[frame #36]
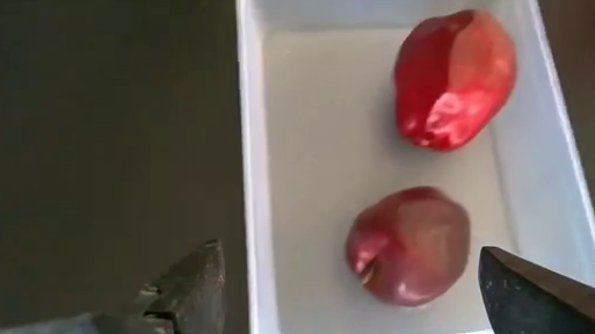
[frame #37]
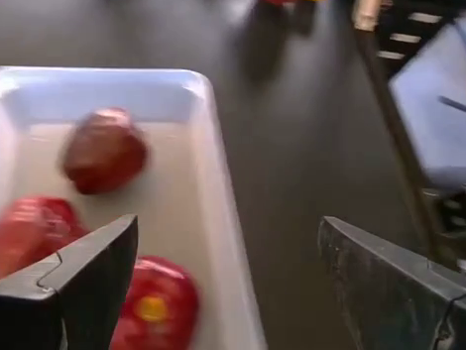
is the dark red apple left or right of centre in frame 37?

Left.

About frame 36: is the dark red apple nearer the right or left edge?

Right.

